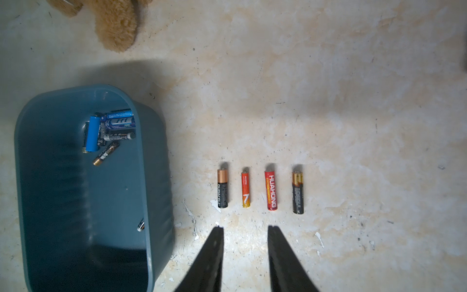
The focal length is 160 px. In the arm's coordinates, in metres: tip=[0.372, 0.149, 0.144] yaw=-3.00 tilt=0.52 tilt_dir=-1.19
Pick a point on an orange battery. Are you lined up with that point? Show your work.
Orange battery: at (245, 177)
Where the gripper would land: (254, 187)
Gap right in the image: about -0.011 m
Gap up in the image: about 0.013 m
Image right, in the arm's axes = (cos(yaw), sin(yaw)) = (cos(-3.00), sin(-3.00)) = (-0.990, -0.141)
Image up, in the arm's axes = (-sin(yaw), cos(yaw)) = (0.141, -0.990)
Move = gap right * image right + gap up * image up = -0.011 * (-0.990, -0.141) + 0.013 * (0.141, -0.990) = (0.013, -0.011) m
New position = tip + move = (0.372, 0.149) + (0.013, -0.011) = (0.385, 0.138) m
Distance to move = sqrt(0.013^2 + (-0.011)^2) = 0.017 m
Lined up (within 0.02 m)? 0.017 < 0.02, so yes
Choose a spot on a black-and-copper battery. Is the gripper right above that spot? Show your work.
Black-and-copper battery: at (222, 174)
Where the gripper would land: (254, 187)
Gap right in the image: about -0.041 m
Gap up in the image: about 0.016 m
Image right, in the arm's axes = (cos(yaw), sin(yaw)) = (cos(-3.00), sin(-3.00)) = (-0.990, -0.141)
Image up, in the arm's axes = (-sin(yaw), cos(yaw)) = (0.141, -0.990)
Move = gap right * image right + gap up * image up = -0.041 * (-0.990, -0.141) + 0.016 * (0.141, -0.990) = (0.043, -0.010) m
New position = tip + move = (0.372, 0.149) + (0.043, -0.010) = (0.415, 0.139) m
Distance to move = sqrt(0.043^2 + (-0.010)^2) = 0.044 m
Lined up (within 0.02 m)? 0.044 >= 0.02, so no
